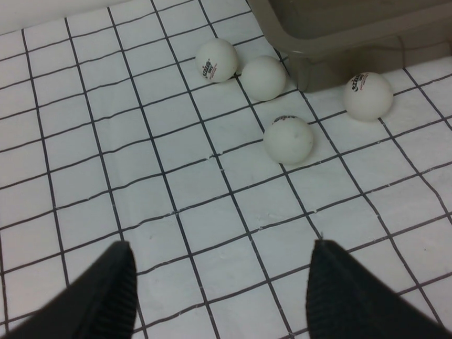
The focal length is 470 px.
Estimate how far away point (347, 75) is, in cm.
41.6
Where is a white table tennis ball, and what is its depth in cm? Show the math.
Position in the image: (368, 94)
Edges: (343, 97), (392, 97)
Apparent size = 392 − 343 = 49 px
Physical size ≈ 3.9 cm
Distance = focal length × physical size / apparent size = 470 × 3.9 / 49 = 37.4 cm
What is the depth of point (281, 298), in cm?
33.8
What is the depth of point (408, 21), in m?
0.348
